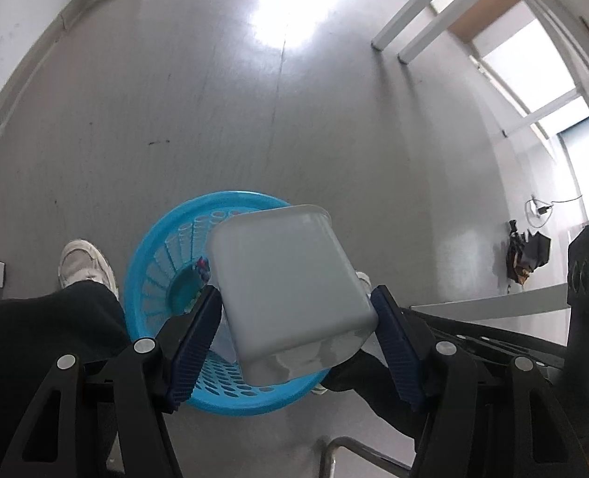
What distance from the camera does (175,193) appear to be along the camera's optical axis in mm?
547

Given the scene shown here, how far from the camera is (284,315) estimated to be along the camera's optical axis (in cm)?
9.6

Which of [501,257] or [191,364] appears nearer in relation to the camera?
[191,364]

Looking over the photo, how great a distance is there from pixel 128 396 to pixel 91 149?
0.62m

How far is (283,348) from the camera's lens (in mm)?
89

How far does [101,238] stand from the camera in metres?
0.46

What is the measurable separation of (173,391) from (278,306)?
1.82 inches

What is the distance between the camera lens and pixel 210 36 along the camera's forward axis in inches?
26.43

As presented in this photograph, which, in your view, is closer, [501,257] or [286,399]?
[286,399]

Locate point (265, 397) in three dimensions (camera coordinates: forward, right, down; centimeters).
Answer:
(30.5, -3.5, 19.0)

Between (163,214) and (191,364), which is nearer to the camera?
(191,364)

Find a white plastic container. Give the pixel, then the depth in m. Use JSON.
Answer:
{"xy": [289, 281], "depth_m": 0.105}

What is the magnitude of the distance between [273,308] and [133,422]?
0.06 meters

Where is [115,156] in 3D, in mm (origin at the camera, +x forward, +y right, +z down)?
(505, -380, -170)

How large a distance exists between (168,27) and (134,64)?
192 mm

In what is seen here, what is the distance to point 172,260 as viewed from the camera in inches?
16.29

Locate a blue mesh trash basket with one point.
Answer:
[160, 249]

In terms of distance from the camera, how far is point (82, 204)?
458 mm

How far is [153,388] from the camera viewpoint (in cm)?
6.3
